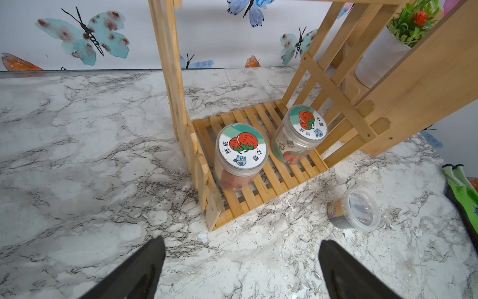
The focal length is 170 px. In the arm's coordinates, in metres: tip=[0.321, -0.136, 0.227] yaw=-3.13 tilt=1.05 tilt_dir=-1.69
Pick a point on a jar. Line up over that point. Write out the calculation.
Jar: at (302, 130)
Spot straight below the gripper: (212, 259)
Error right in the picture ≈ 0.134 m
Error up in the picture ≈ 0.180 m
Picture right, in the arm's axes = (cos(yaw), sin(yaw)) = (cos(-3.13), sin(-3.13)) = (-1.000, -0.012)
Picture up, in the arm's axes = (-sin(yaw), cos(yaw)) = (0.012, -1.000)
Move = error right * picture right + error up * picture up = 0.134 * (-1.000, -0.012) + 0.180 * (0.012, -1.000) = (-0.132, -0.182) m
Goal = tip + move = (0.321, -0.136) + (-0.132, -0.182) = (0.189, -0.318) m
Length of the move = sqrt((-0.132)^2 + (-0.182)^2) = 0.225 m
Lined up already (within 0.02 m)? 0.225 >= 0.02, so no
